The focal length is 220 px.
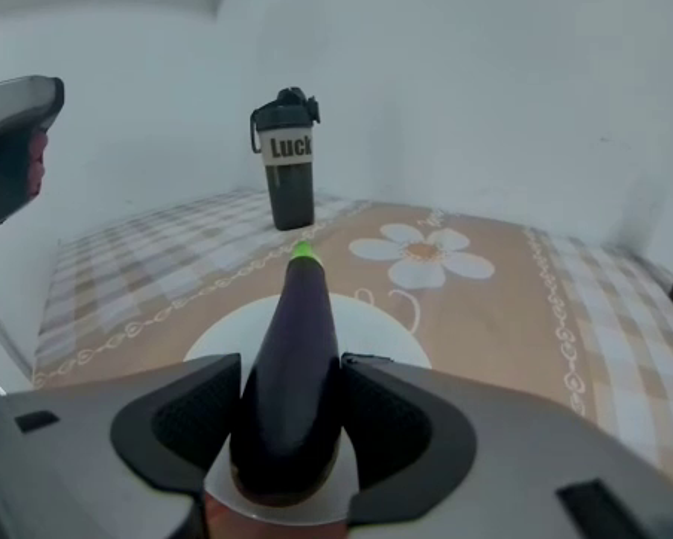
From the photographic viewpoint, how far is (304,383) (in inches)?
3.82

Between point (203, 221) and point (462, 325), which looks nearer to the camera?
point (462, 325)

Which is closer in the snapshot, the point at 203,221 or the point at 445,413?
the point at 445,413

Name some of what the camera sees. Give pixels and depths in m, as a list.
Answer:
- eggplant (297, 316): 0.120 m
- dark shaker bottle (289, 160): 0.291 m
- white plate (386, 322): 0.169 m
- white flower (423, 252): 0.291 m

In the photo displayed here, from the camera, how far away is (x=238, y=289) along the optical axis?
22.0 centimetres

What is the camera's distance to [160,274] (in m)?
0.239

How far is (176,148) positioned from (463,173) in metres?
0.798

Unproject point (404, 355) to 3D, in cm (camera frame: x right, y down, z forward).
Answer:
(4.6, 5.6, 14.7)

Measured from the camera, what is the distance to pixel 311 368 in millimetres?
103

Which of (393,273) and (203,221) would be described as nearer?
(393,273)

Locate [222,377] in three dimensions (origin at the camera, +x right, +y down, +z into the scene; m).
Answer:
(-0.047, 0.048, 0.084)

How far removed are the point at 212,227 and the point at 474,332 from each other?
0.434m

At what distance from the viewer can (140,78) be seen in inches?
14.41

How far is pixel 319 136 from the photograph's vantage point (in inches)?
20.29

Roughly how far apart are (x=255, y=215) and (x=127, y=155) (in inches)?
19.18

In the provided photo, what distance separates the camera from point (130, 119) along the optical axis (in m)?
0.398

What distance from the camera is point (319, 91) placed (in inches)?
17.88

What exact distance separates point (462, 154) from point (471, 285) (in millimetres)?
295
